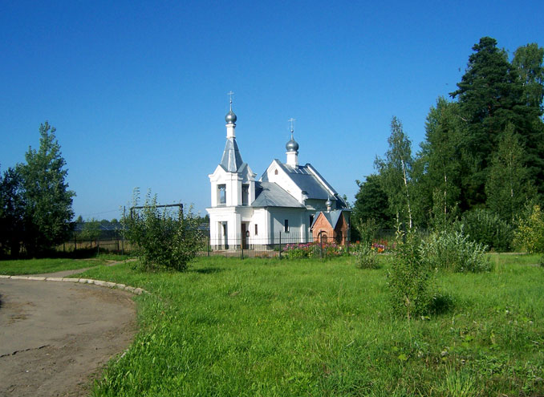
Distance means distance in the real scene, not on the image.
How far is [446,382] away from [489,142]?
3977cm

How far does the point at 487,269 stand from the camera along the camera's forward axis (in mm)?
14478

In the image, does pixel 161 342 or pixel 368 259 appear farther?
pixel 368 259

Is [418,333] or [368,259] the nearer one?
[418,333]

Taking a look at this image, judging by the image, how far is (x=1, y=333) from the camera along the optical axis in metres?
8.16

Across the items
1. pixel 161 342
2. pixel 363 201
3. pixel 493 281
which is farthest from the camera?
pixel 363 201

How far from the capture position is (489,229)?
87.9 feet

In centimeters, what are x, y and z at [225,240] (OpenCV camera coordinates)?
(-374, 333, 3657)

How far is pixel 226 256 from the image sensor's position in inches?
1033

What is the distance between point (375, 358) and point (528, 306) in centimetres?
428

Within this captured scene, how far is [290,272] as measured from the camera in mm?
16251

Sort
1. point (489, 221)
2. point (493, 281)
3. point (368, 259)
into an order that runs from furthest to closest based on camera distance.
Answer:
point (489, 221)
point (368, 259)
point (493, 281)

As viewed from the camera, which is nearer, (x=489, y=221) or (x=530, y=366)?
(x=530, y=366)

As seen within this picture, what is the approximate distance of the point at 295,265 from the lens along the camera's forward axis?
1919 centimetres

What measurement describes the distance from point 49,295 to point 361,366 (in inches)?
413

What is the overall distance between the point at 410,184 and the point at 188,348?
108ft

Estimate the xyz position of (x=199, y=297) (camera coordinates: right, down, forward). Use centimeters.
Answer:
(-163, 222, 1033)

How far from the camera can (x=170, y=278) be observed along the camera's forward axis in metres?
14.0

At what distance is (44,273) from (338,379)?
60.1 feet

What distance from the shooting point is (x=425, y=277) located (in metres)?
7.87

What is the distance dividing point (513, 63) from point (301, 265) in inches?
1413

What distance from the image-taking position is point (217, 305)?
932 centimetres

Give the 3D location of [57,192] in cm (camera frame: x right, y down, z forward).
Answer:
(-1403, -36, 3009)
